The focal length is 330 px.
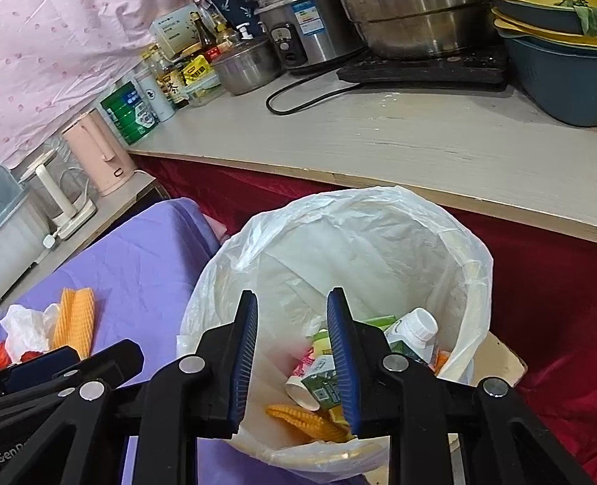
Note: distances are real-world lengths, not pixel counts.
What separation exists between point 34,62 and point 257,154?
2.954 feet

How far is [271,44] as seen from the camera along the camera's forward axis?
0.736 m

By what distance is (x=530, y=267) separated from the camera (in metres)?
0.297

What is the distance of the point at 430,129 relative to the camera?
35.4cm

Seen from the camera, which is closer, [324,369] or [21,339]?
[324,369]

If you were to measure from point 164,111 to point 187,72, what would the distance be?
157 mm

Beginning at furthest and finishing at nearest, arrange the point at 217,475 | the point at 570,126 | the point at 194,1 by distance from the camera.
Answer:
1. the point at 194,1
2. the point at 570,126
3. the point at 217,475

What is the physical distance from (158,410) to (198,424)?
10 mm

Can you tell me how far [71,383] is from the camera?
9.4cm

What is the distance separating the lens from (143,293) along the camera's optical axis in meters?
0.401

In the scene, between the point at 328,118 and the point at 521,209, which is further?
the point at 328,118

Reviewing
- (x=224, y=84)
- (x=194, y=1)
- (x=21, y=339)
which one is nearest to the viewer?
(x=21, y=339)

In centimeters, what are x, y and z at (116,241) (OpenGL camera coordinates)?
(-32.9, -0.2, -54.4)

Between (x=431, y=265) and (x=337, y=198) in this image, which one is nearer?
(x=431, y=265)

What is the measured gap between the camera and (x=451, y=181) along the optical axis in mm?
279

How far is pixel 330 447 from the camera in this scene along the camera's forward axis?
6.81 inches

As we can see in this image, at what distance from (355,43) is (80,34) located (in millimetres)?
888

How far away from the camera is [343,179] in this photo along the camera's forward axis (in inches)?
14.04

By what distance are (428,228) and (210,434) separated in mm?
247

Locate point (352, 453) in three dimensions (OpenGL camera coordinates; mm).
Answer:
(31, -123, -165)

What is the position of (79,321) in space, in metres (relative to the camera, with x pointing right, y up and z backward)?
(-0.293, -0.112, -0.371)

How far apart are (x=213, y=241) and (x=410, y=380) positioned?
1.847ft

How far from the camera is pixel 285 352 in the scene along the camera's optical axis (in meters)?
0.387
